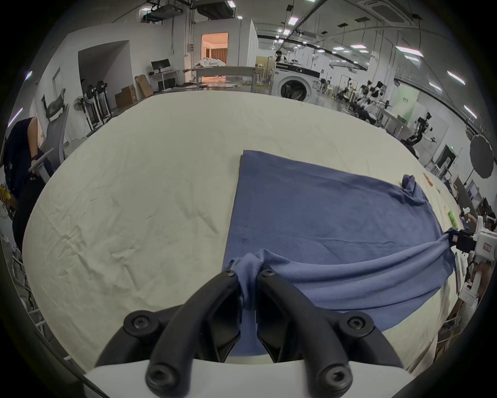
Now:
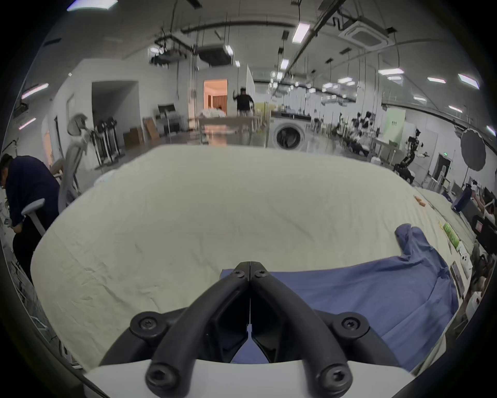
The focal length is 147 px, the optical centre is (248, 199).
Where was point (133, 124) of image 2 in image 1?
[124, 84]
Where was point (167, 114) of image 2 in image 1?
[162, 70]
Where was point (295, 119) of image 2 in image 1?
[302, 74]
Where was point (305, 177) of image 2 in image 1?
[315, 126]
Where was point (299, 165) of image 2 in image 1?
[308, 114]
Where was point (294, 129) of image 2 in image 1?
[301, 83]
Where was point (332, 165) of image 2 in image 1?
[343, 121]
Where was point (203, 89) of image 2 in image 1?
[201, 42]
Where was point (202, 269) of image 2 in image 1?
[189, 222]
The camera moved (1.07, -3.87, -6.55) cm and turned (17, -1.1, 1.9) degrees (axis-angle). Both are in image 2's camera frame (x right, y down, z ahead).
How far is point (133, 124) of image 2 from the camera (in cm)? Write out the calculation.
In image 1: (124, 84)
Lens distortion: too large to triangulate
Depth: about 370.3 cm
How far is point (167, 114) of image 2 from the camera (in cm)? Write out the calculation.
In image 1: (162, 70)
Lens distortion: too large to triangulate
Depth: about 451.4 cm
